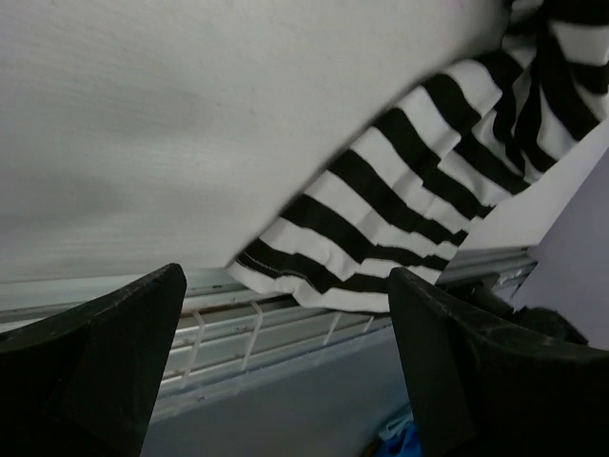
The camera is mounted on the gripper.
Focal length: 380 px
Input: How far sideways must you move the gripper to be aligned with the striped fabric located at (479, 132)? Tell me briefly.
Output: Approximately 13.6 cm right.
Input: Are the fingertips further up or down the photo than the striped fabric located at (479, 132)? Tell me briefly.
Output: The fingertips are further down in the photo.
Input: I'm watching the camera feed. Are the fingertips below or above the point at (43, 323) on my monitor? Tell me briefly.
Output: The fingertips appear above the point at (43, 323) in the picture.
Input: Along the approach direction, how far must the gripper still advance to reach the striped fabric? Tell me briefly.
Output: Roughly 14.5 cm ahead of the tips.
